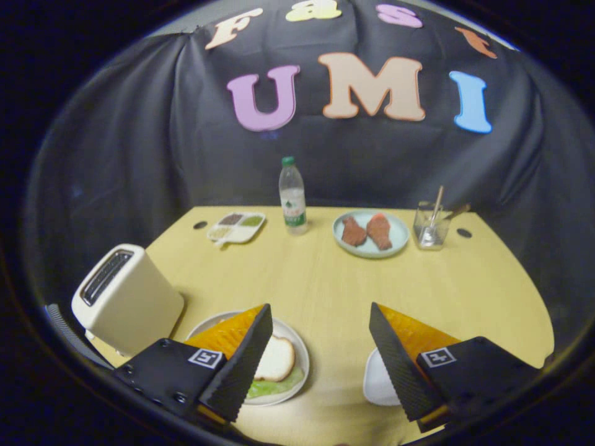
> Does point (388, 298) lie farther from the camera than point (257, 235)?
no
> What's the distance to point (282, 145) from the camera position? Reply in plain English.
28.0 inches, roughly.
> Which would the camera see as farther away: point (178, 161) or point (455, 267)? Reply in plain English.
That would be point (178, 161).
> Point (282, 145) from point (416, 362), distance? Reply in plain English.
Around 30.5 inches, point to point.
> Does the camera see point (331, 293) from a shorter distance than point (416, 362)?
no
